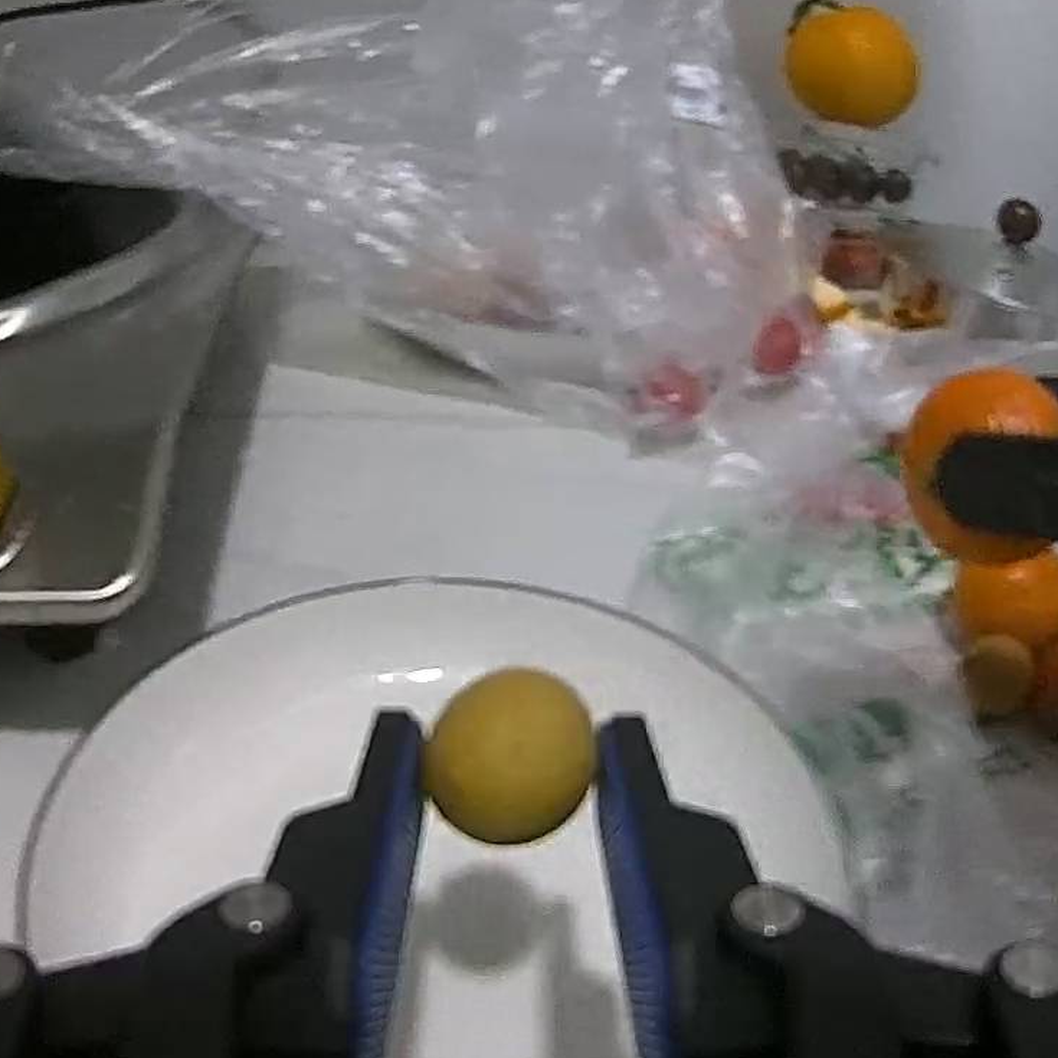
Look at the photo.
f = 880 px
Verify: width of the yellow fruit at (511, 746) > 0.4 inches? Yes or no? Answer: Yes.
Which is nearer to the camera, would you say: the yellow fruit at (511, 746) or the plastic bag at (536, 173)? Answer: The yellow fruit.
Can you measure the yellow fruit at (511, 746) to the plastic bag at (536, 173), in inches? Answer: Approx. 11.2 inches.
